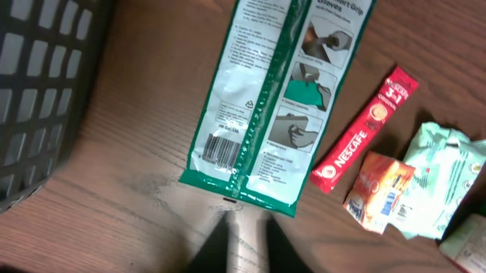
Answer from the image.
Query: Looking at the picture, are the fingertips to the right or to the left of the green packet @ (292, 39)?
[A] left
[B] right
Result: A
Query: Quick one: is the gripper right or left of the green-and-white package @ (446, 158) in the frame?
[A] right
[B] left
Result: B
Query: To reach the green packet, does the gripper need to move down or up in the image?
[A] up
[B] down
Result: A
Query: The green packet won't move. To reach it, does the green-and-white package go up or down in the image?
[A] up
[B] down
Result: A
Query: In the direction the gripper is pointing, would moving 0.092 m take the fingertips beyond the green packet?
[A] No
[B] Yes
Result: A
